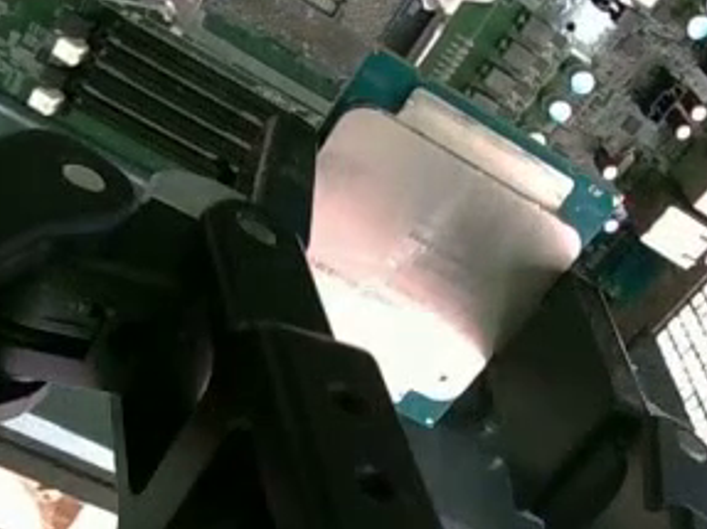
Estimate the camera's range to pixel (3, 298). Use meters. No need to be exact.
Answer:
0.10 m
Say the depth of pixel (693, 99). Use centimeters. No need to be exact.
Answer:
34 cm
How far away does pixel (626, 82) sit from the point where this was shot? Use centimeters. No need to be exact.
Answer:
34 cm
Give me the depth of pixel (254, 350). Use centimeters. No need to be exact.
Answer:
9 cm
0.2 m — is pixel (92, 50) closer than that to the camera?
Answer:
No
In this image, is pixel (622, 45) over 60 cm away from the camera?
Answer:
No
